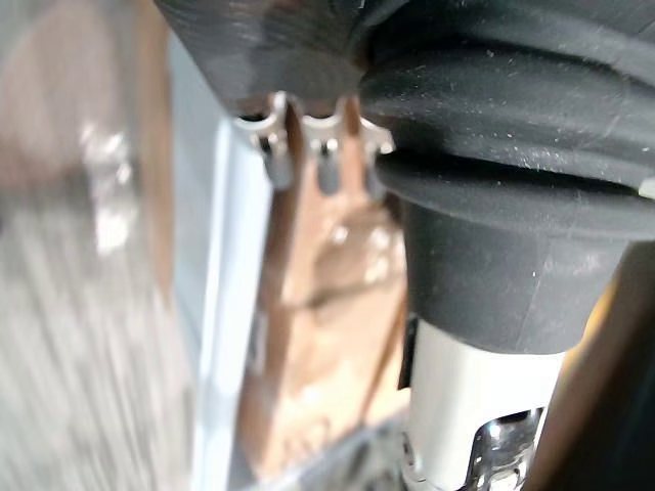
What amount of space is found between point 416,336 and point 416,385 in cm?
1.8

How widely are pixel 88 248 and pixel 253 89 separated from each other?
68.4 cm

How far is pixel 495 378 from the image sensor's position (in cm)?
8.5

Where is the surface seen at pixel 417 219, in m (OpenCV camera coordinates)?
(0.020, -0.009, 0.079)

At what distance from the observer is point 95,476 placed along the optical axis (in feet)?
3.236

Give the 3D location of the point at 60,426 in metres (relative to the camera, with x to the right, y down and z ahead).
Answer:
(-0.716, 0.439, 0.795)

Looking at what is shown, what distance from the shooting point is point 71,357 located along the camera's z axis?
705 millimetres

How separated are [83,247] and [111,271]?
0.254 ft

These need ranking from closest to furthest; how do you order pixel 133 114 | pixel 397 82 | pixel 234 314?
pixel 397 82 → pixel 234 314 → pixel 133 114

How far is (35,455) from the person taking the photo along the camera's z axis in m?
0.795

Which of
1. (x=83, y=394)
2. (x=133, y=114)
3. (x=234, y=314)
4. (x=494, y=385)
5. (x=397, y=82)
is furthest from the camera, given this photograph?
(x=83, y=394)

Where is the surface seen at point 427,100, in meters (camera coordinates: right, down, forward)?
(0.018, -0.030, 0.060)

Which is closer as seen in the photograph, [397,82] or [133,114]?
[397,82]

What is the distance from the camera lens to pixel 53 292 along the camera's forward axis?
23.73 inches

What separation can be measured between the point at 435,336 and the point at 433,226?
3.4cm

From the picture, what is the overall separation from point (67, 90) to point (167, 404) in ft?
3.007

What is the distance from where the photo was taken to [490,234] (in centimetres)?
6.8

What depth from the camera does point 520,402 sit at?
0.090m

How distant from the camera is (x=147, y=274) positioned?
0.703m

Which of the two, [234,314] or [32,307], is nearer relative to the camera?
[234,314]

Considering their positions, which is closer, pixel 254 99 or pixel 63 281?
pixel 254 99

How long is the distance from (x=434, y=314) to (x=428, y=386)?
0.026 metres

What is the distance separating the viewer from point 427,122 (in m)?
0.063
